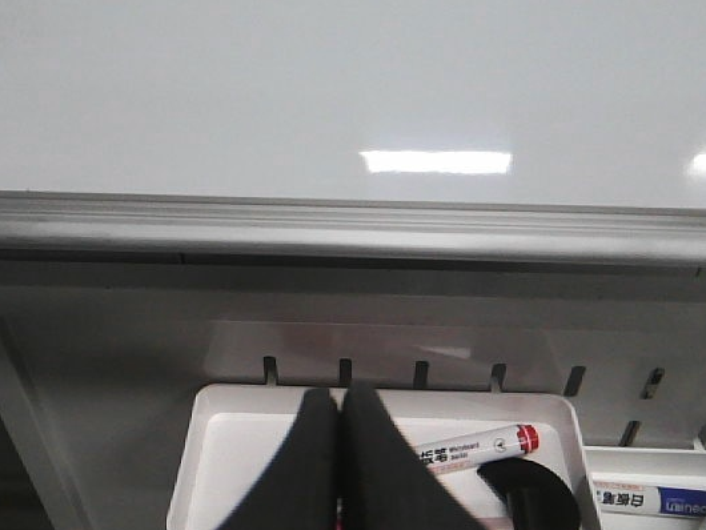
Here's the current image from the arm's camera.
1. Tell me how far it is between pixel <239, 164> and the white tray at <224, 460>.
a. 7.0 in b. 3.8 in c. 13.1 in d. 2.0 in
a
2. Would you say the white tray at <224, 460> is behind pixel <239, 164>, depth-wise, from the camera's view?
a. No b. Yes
b
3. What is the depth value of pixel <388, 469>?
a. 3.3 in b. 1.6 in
a
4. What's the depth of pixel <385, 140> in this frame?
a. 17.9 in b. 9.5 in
b
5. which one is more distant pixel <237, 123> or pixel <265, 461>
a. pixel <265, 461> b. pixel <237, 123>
a
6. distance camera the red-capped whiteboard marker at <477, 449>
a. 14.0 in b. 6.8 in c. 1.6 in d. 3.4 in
a
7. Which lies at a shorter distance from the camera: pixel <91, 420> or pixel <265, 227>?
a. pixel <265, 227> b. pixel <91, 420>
a
